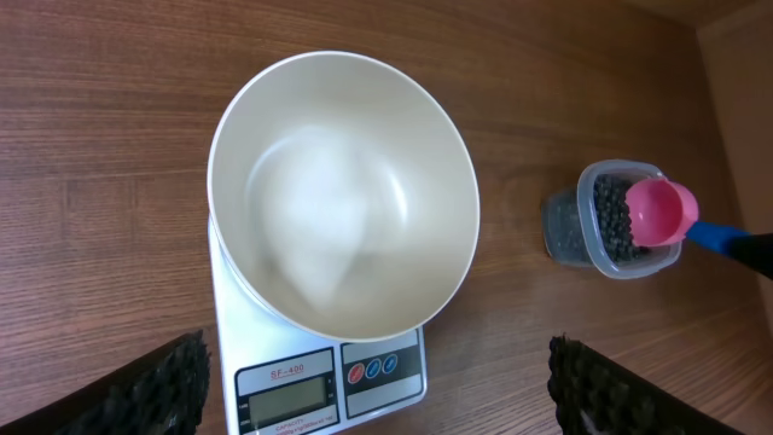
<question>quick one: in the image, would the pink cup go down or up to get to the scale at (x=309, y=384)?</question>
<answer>Down.</answer>
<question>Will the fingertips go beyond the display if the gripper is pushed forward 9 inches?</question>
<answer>Yes.</answer>
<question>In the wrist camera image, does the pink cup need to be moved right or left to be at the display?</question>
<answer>Left.</answer>
